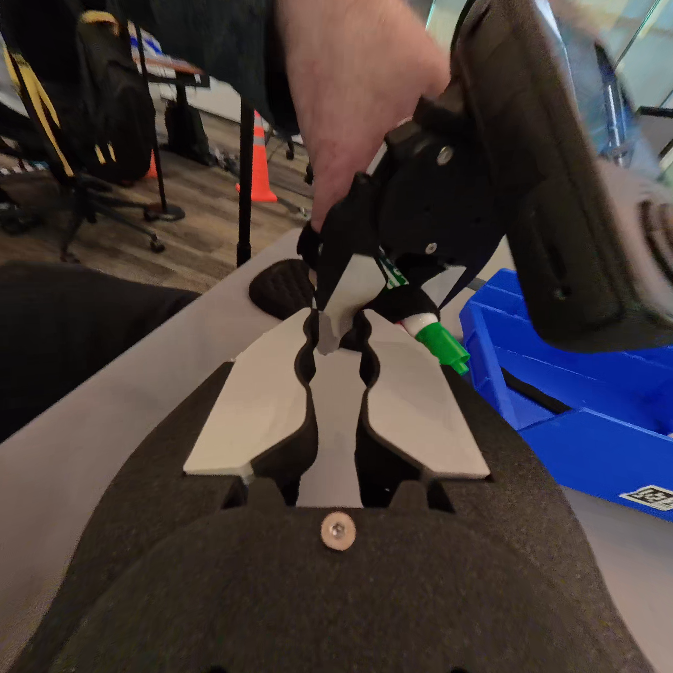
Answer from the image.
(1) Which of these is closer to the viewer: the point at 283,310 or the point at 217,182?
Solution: point at 283,310
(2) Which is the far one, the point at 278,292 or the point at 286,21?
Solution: point at 278,292
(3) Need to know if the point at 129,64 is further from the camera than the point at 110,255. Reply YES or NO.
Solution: NO.
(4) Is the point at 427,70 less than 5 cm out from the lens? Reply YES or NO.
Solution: NO.
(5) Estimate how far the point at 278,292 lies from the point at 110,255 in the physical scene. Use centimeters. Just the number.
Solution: 164.5
